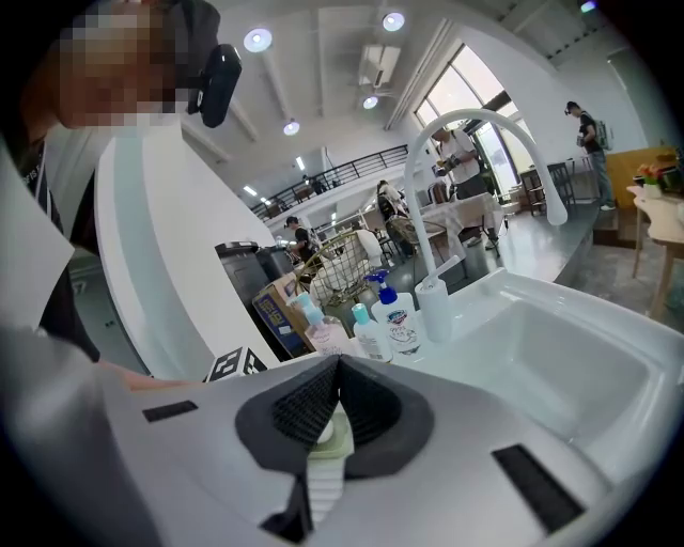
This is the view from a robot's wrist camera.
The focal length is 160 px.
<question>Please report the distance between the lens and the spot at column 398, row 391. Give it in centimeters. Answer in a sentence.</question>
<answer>From the lens, the spot at column 398, row 391 is about 6.3 cm away.</answer>
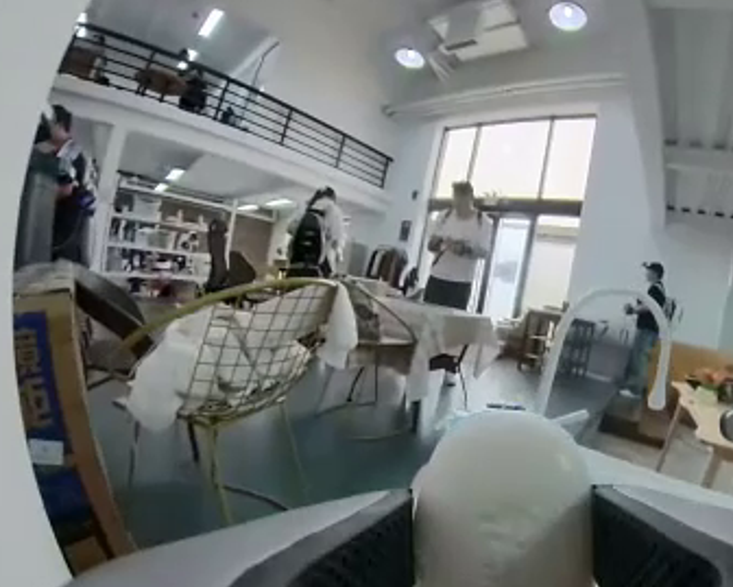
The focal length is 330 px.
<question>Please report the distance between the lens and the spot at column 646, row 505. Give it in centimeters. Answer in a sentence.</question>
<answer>From the lens, the spot at column 646, row 505 is about 4.9 cm away.</answer>
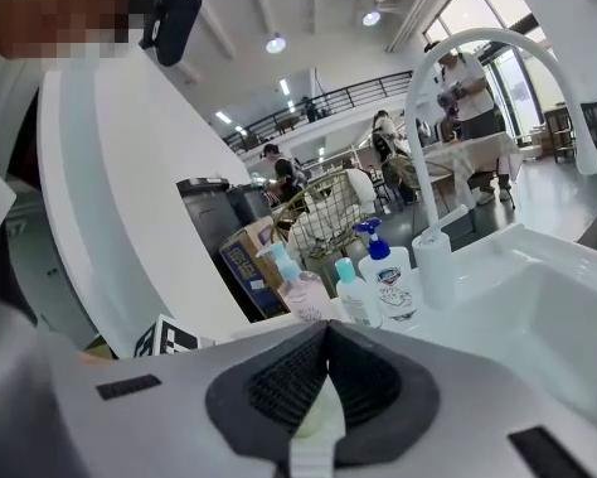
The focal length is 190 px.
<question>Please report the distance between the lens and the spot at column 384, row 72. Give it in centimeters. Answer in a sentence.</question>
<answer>From the lens, the spot at column 384, row 72 is about 440.7 cm away.</answer>
